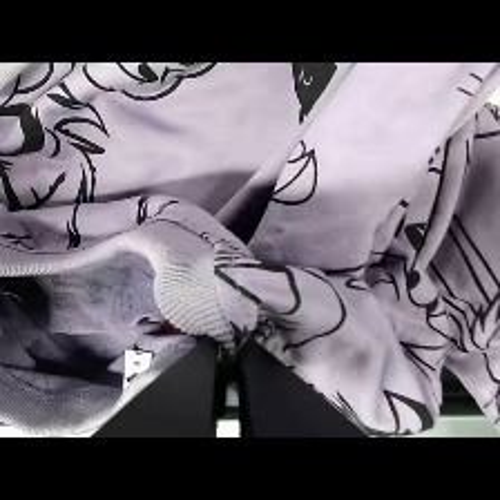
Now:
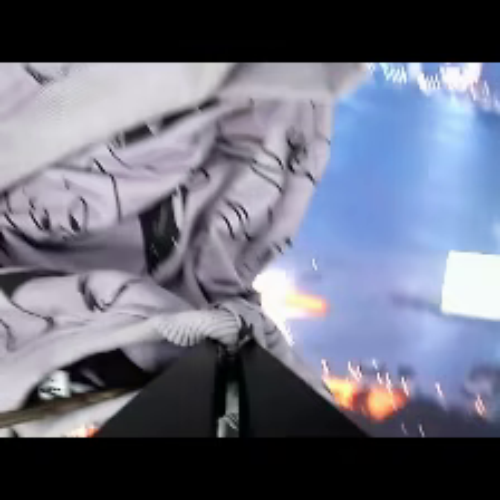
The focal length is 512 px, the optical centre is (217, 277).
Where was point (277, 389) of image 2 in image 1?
on the gripper
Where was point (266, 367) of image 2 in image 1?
on the gripper
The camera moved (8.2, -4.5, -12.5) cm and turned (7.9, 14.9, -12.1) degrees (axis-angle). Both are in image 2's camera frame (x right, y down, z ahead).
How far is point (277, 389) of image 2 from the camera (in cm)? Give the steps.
In image 1: it moves with the camera, so can't triangulate
Depth ≈ 15.8 cm
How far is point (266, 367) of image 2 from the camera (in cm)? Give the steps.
In image 1: it moves with the camera, so can't triangulate
Depth ≈ 17.1 cm
